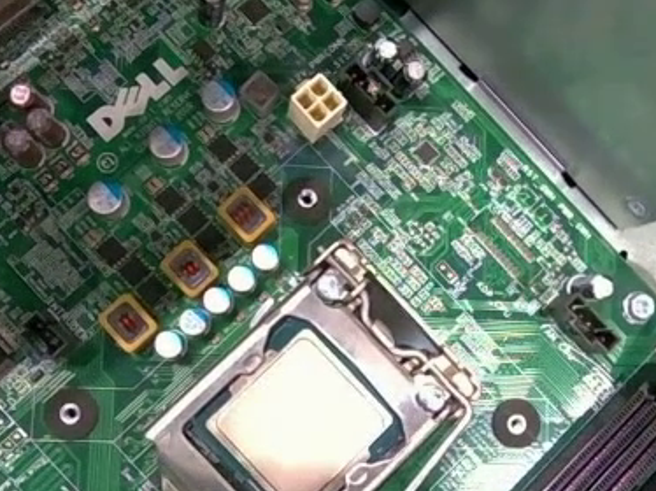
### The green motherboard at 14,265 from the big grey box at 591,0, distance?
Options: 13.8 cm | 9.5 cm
13.8 cm

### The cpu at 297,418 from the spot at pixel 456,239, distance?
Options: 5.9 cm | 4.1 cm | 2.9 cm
5.9 cm

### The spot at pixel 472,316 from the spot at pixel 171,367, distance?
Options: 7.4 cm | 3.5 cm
7.4 cm

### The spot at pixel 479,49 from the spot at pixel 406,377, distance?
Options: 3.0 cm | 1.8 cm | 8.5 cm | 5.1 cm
8.5 cm

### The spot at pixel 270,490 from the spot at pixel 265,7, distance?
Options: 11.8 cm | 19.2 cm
11.8 cm

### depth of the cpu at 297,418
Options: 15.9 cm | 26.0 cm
15.9 cm

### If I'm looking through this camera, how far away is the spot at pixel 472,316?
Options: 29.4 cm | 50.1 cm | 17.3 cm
17.3 cm

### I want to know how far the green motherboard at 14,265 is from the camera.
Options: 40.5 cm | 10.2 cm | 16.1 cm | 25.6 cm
16.1 cm

